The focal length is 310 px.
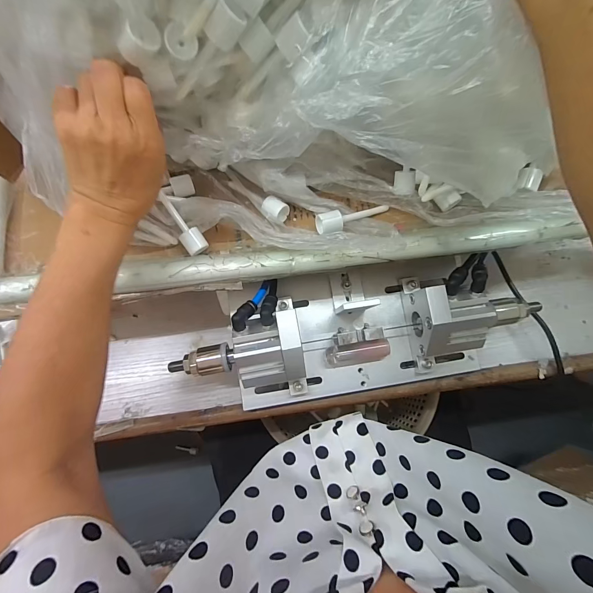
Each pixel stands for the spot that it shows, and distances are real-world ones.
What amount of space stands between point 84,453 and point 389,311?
1.028ft

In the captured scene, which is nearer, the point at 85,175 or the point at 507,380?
the point at 85,175

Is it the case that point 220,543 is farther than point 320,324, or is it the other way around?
point 320,324

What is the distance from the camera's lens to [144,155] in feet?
0.735

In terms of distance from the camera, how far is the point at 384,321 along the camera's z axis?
368 mm

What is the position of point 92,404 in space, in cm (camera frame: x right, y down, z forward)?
(-15.4, 8.2, 23.8)

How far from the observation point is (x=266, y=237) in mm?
292

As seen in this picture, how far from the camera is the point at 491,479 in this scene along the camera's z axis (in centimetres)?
18.3

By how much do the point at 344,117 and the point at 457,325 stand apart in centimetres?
23.0

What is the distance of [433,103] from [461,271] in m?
0.157

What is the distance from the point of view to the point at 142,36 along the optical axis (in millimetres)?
200

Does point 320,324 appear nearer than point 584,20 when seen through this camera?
No

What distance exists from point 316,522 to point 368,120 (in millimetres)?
280

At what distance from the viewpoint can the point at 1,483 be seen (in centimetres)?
19.1

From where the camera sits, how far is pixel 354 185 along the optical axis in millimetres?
314

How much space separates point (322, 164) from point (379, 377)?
0.786 ft

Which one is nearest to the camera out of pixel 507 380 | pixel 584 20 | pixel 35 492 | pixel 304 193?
pixel 584 20

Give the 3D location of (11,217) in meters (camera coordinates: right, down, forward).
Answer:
(-0.303, -0.084, 0.334)

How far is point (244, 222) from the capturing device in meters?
0.288

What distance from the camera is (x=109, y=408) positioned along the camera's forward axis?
375 millimetres

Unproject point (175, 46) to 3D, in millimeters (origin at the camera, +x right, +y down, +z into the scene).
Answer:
(-80, -164, 206)

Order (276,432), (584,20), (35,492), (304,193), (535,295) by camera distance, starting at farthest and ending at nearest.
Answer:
(276,432), (535,295), (304,193), (35,492), (584,20)

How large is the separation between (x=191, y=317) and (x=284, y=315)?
16.6 centimetres
